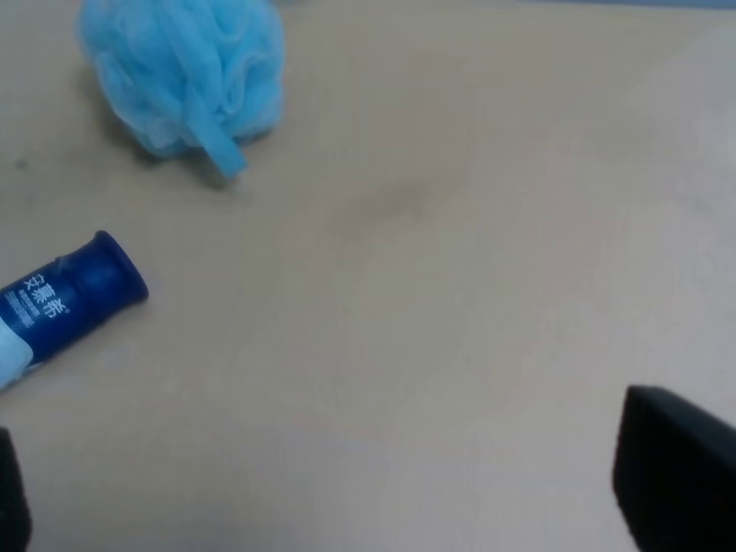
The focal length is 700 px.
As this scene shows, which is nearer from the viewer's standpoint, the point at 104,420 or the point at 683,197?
the point at 104,420

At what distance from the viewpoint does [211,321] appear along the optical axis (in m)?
0.429

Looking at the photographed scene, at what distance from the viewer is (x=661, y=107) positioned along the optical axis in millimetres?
533

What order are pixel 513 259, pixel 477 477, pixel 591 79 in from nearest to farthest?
pixel 477 477, pixel 513 259, pixel 591 79

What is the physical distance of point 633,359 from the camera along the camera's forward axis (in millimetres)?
413

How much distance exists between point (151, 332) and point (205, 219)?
91 mm

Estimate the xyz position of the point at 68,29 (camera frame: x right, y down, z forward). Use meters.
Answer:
(-0.253, -0.216, 0.589)

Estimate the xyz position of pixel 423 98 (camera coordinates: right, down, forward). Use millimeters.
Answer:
(37, -147, 541)

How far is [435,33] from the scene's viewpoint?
1.920ft

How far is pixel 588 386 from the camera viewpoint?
403 mm

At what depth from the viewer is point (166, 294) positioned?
0.440 meters

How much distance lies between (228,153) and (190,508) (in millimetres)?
220

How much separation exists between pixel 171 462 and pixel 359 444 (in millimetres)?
100

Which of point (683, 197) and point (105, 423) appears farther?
point (683, 197)

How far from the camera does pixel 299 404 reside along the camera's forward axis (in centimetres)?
39.7

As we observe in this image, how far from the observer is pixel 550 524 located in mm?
360

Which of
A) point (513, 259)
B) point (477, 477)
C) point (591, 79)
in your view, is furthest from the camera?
point (591, 79)

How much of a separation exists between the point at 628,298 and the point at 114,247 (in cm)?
30.9

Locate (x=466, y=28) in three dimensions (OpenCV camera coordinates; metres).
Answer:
(0.076, -0.218, 0.589)

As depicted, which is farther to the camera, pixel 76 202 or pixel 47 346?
pixel 76 202

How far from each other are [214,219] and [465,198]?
0.171 m

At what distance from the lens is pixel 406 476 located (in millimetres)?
374
